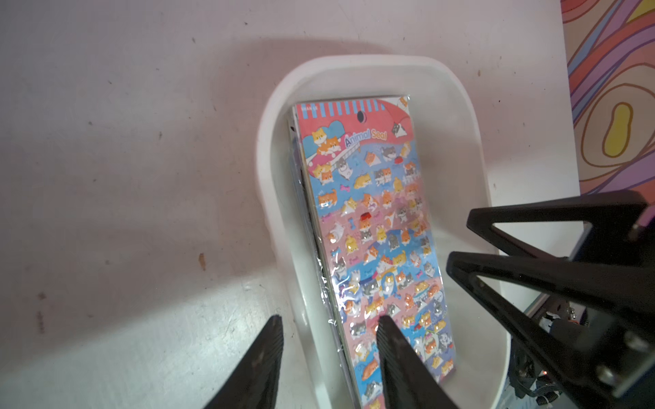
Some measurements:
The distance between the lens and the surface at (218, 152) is 14.3 cm.
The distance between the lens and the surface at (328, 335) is 17.1 cm.
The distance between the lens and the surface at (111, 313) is 11.8 cm.
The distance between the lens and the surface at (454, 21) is 26.2 cm.
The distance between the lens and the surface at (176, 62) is 13.2 cm.
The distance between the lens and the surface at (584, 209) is 13.3 cm.
